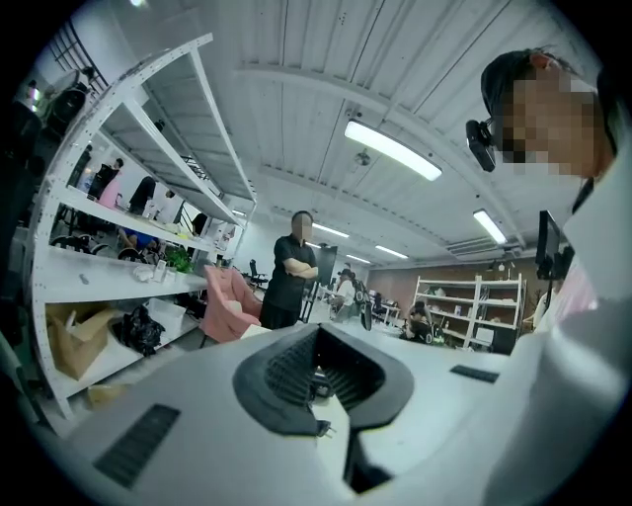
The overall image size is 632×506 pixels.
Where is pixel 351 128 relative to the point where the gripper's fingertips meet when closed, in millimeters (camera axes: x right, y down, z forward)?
(328, -1252, 1090)

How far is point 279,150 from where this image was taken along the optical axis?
219.5 cm

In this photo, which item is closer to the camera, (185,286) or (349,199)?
(185,286)

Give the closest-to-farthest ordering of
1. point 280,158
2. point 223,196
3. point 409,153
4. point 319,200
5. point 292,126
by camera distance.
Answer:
point 409,153 → point 292,126 → point 223,196 → point 280,158 → point 319,200

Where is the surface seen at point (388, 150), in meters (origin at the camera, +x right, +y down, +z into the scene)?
(0.749, -1.048, 1.292)

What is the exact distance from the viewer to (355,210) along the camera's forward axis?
3.53 metres

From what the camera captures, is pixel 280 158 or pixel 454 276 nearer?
pixel 280 158

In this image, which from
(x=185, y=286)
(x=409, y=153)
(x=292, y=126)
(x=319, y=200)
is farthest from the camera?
(x=319, y=200)

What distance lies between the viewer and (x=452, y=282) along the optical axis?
3095mm

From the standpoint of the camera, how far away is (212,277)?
1.08m

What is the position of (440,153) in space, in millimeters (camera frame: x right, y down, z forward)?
(1385, -1086, 1189)

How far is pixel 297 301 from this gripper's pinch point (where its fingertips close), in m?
1.33

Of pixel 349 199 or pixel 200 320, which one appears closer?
pixel 200 320

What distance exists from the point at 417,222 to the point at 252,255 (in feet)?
17.00

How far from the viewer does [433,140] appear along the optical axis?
1087 millimetres

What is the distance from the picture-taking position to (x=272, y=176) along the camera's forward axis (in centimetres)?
268.4

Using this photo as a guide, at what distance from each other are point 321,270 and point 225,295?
163.4cm

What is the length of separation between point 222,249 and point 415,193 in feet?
10.08

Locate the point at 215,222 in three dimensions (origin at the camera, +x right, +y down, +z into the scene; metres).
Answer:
(-1.477, -0.409, 1.910)

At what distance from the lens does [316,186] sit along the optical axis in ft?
9.21

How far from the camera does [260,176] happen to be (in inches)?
114.15

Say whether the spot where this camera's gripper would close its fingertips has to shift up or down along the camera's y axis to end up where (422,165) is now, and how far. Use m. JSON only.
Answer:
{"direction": "up", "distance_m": 0.983}

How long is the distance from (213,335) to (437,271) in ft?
19.48

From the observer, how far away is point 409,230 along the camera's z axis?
3134mm

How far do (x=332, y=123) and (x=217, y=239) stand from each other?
202.6 centimetres

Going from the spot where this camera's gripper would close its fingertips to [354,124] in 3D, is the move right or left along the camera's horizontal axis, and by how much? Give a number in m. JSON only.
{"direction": "right", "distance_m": 0.345}

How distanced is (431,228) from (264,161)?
3.99 metres
